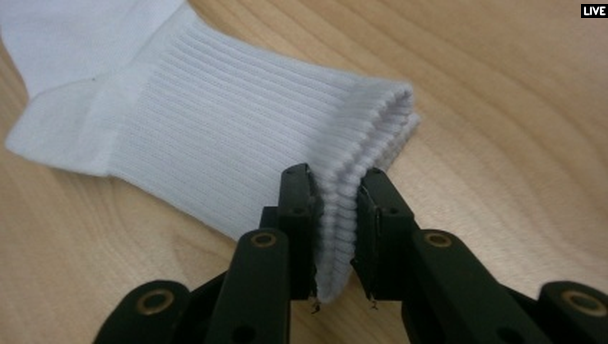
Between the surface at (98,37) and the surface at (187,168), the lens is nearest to the surface at (187,168).
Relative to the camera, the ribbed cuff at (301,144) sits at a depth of 9.8 cm.
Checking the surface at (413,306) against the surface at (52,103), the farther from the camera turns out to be the surface at (52,103).
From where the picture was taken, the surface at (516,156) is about 11.2 cm away.
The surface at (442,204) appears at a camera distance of 11.2 cm.
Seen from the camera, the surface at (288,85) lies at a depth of 10.5 cm.
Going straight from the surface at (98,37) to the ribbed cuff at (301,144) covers 10.5 cm.
